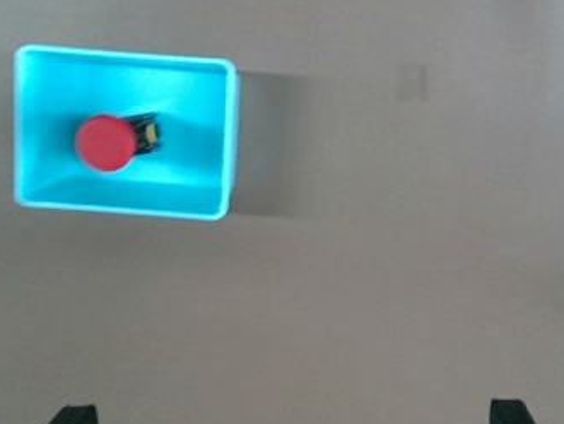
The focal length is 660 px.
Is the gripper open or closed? The gripper is open.
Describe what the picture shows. A bright blue open bin holding an object with a round red top sits on a plain grey-brown surface, with two dark gripper tips at the bottom edge of the view.
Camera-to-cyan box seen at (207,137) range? Looks like 51.9 cm.
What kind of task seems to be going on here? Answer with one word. Picking
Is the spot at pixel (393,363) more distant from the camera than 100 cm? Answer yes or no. no
